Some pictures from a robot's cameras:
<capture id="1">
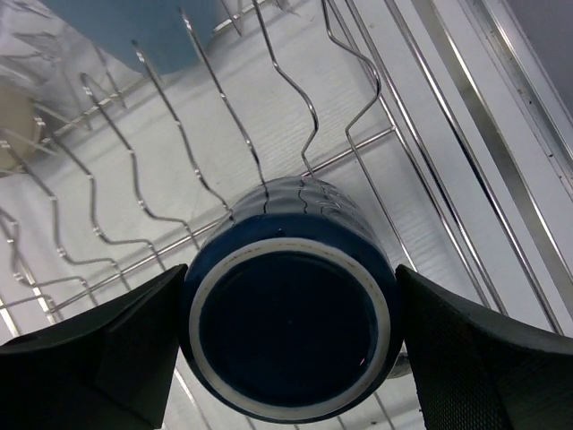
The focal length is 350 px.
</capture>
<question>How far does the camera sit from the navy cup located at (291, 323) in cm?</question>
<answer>11.1</answer>
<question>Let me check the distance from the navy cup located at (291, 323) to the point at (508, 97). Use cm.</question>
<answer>21.6</answer>
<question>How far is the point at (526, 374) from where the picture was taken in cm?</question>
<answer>6.1</answer>
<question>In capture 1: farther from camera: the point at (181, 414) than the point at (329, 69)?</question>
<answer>yep</answer>
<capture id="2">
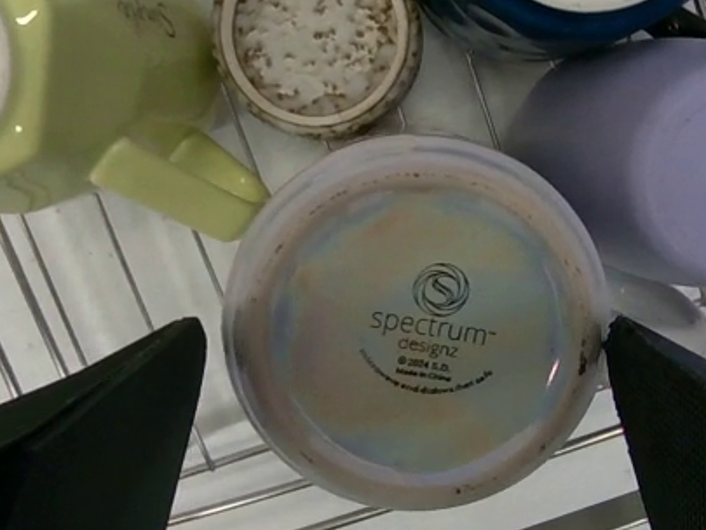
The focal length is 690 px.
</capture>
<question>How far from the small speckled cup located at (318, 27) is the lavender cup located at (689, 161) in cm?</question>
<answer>11.8</answer>
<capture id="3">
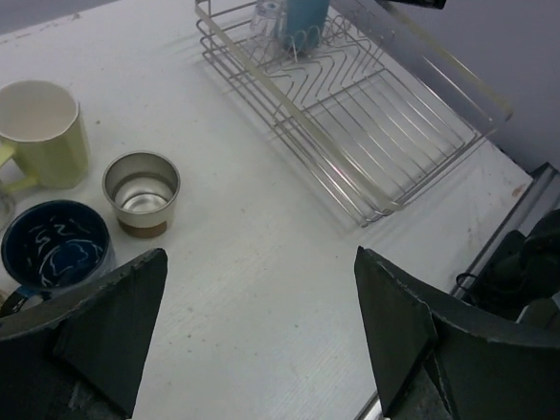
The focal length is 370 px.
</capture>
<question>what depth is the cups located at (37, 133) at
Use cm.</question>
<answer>37.5</answer>
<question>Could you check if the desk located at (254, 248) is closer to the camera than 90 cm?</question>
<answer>yep</answer>
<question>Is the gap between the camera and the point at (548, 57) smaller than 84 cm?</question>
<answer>yep</answer>
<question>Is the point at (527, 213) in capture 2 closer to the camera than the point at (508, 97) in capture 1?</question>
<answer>yep</answer>
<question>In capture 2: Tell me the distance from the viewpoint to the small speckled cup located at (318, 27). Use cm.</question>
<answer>21.0</answer>
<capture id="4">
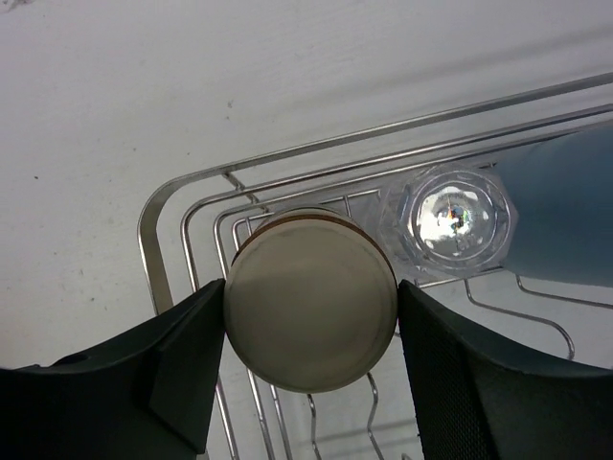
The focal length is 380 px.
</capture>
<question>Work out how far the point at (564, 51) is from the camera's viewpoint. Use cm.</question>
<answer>24.2</answer>
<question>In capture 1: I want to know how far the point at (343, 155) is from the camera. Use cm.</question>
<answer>24.5</answer>
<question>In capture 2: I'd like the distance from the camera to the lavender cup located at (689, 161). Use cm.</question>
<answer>14.6</answer>
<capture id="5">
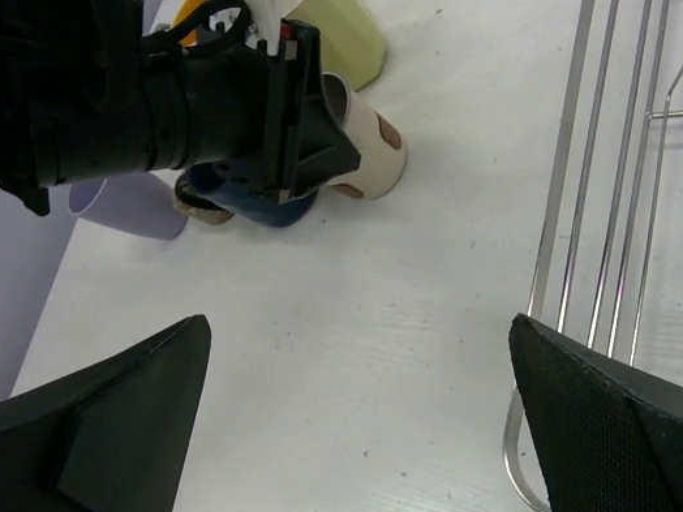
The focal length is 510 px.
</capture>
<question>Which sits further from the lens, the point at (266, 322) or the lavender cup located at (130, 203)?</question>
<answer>lavender cup located at (130, 203)</answer>
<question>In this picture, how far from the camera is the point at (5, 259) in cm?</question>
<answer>74.0</answer>
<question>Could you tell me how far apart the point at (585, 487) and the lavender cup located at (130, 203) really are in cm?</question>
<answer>51.4</answer>
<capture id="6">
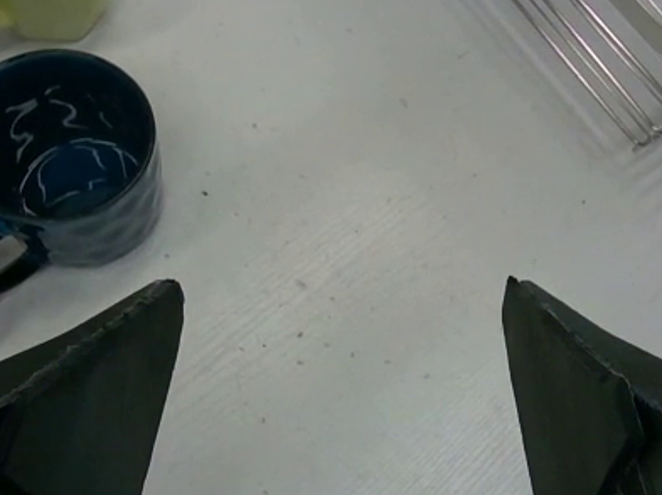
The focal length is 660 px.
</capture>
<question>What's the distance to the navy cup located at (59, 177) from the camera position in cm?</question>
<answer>37.3</answer>
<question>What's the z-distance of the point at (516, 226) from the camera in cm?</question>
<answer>41.9</answer>
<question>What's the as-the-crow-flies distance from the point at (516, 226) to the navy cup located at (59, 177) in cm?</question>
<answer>27.6</answer>
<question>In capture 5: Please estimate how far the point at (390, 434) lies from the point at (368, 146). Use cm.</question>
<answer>20.1</answer>
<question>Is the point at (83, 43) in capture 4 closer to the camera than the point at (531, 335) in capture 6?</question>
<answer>nope</answer>
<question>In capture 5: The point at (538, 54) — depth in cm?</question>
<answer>37.2</answer>
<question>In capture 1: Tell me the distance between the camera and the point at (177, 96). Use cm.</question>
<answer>25.5</answer>
